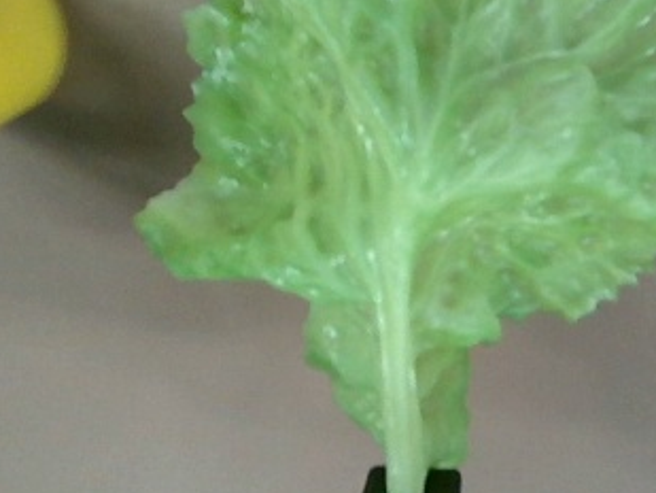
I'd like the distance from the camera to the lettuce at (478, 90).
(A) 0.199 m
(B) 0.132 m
B
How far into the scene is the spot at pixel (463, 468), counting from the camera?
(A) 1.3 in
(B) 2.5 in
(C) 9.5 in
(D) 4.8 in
C
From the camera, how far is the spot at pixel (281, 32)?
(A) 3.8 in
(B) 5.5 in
B
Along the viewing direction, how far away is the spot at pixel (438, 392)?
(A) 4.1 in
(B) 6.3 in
B
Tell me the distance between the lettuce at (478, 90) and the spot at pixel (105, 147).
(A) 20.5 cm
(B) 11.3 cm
B
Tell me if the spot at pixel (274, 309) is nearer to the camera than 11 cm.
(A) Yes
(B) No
B
